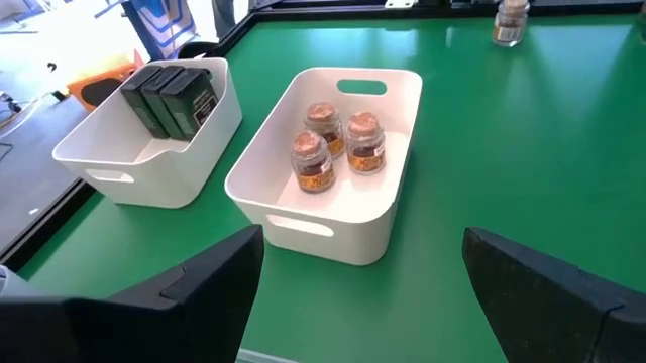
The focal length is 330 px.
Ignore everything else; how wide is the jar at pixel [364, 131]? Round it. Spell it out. four centimetres
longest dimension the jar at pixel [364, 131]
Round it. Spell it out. six centimetres
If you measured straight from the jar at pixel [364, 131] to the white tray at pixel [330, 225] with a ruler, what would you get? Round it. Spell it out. twelve centimetres
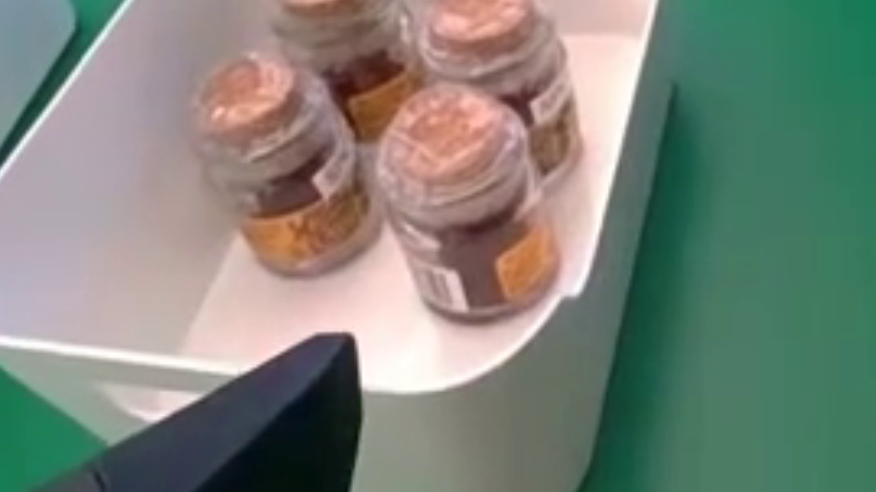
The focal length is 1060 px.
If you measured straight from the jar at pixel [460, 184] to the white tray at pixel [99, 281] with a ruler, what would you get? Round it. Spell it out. ten centimetres
